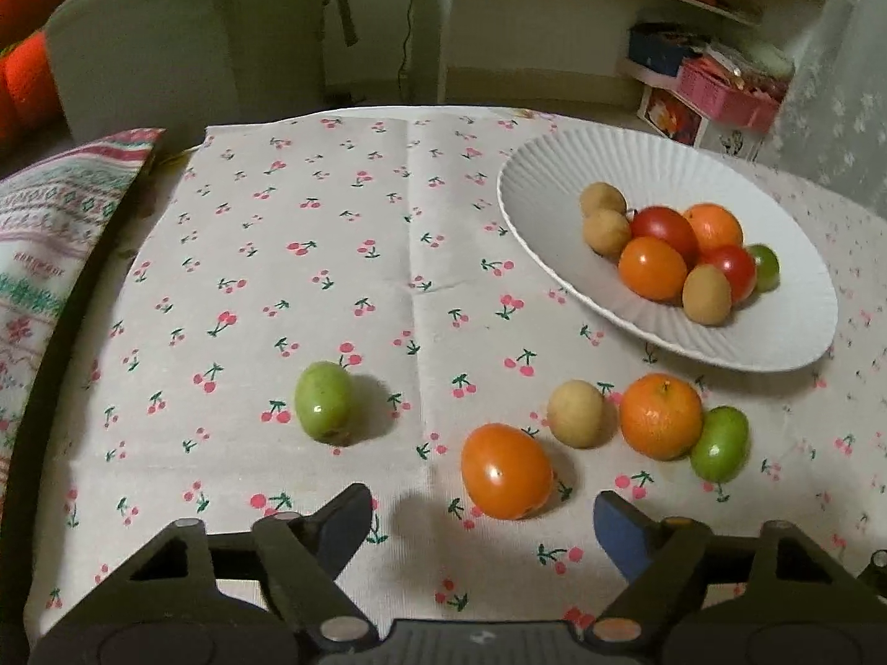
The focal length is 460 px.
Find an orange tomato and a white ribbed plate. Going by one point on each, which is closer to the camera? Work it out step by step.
Orange tomato: pixel (507, 475), depth ≈ 15.9 cm
White ribbed plate: pixel (786, 330), depth ≈ 20.4 cm
Compare the depths: 15.9 < 20.4
Closer: orange tomato
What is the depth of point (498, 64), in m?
1.06
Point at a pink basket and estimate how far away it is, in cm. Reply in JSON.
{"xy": [721, 103], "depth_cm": 87.0}
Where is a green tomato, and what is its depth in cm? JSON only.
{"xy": [721, 450], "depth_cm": 17.6}
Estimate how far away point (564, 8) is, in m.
0.93
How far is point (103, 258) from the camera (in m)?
0.23
